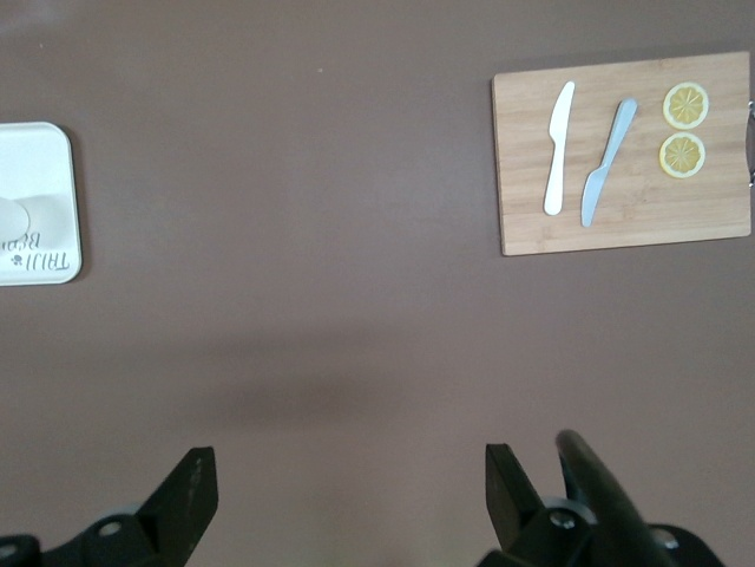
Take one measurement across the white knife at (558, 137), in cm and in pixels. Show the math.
True span ≈ 16.8 cm
Opposite edges: (550, 214), (564, 85)
Span in pixels = sqrt((564 - 550)^2 + (214 - 85)^2) = 130 px
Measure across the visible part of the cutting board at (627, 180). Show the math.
True span ≈ 23.6 cm
Opposite edges: (618, 63), (633, 245)
Span in pixels = sqrt((633 - 618)^2 + (245 - 63)^2) = 183 px
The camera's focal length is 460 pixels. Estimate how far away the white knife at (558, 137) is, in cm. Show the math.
Depth = focal length * true span / span in pixels = 460 * 16.8 / 130 = 59.4 cm
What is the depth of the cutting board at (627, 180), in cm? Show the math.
Depth = focal length * true span / span in pixels = 460 * 23.6 / 183 = 59.3 cm
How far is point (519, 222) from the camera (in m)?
0.61
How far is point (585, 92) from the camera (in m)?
0.59
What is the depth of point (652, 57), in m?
0.60
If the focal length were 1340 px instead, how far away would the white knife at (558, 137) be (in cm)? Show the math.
Depth = focal length * true span / span in pixels = 1340 * 16.8 / 130 = 173.2 cm
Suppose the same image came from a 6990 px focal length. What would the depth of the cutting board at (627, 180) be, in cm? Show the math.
Depth = focal length * true span / span in pixels = 6990 * 23.6 / 183 = 901.4 cm
